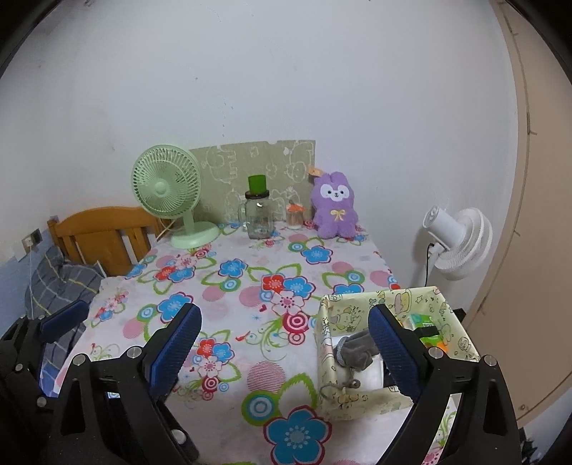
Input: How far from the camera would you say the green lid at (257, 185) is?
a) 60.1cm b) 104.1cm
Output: a
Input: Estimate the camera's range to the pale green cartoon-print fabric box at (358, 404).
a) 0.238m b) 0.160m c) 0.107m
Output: b
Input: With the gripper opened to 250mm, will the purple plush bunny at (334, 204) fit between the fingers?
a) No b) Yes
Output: b
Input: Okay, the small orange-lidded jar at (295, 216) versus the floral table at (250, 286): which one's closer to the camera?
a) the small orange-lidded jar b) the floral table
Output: b
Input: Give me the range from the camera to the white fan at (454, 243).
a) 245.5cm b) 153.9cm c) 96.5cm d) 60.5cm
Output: d
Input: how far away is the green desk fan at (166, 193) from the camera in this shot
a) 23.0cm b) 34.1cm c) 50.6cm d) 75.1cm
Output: c
